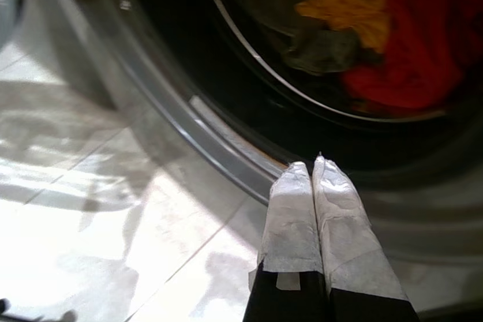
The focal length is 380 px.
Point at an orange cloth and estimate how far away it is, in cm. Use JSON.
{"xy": [349, 3], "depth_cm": 60.5}
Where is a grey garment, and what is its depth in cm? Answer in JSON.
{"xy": [318, 49], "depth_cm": 58.2}
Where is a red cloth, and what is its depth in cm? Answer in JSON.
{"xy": [444, 9], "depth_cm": 54.8}
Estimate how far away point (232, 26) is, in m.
0.489
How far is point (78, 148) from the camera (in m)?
0.817
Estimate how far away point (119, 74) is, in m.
0.518
